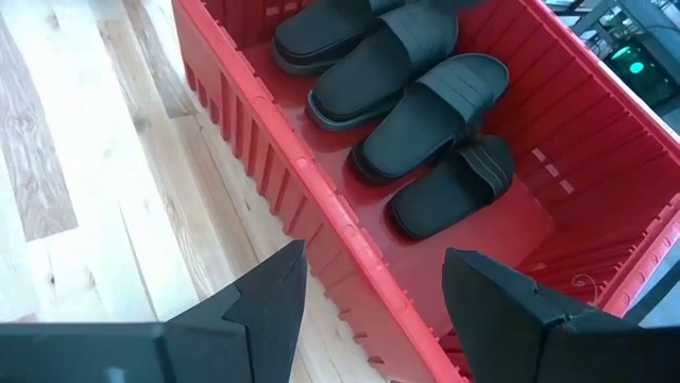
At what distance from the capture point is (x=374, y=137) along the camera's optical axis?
489mm

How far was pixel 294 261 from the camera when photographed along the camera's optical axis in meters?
0.09

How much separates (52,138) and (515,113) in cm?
64.4

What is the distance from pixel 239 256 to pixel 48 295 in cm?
19.0

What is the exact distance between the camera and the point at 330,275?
15.00 inches

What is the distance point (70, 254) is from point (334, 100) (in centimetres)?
37.0

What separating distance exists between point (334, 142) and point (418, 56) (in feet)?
0.56

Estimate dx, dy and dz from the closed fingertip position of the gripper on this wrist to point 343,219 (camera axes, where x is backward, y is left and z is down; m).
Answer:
(-0.152, 0.008, 0.001)

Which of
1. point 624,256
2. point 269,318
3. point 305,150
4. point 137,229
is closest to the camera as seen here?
point 269,318

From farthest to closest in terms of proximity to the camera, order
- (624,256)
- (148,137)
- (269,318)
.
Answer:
(148,137) > (624,256) > (269,318)

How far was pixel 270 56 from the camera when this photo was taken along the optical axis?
56.3cm

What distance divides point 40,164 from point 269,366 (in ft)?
1.54

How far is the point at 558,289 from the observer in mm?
363

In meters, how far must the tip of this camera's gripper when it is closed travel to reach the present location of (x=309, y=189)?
0.16

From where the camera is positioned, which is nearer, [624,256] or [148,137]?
[624,256]

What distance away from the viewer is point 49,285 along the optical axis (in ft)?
1.14

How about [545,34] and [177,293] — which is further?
[545,34]

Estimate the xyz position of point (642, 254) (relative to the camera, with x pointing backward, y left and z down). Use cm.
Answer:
(-33.3, -29.5, 5.9)

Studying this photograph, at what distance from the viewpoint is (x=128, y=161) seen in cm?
42.7

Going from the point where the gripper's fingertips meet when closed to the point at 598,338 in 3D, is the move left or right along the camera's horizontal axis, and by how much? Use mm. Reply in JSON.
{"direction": "right", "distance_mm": 26}

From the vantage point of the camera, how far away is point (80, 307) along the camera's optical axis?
34.9cm

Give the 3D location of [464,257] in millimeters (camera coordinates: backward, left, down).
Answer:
(-89, -32, 17)

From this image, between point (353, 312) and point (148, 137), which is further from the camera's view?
point (148, 137)

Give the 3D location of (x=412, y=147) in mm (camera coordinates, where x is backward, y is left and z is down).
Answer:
(-478, -100, -65)

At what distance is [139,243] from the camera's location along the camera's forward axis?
1.288 ft

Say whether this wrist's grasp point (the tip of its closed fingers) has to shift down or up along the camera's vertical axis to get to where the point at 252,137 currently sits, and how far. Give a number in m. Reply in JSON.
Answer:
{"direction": "up", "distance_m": 0.081}

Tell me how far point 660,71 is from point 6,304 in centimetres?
306.9
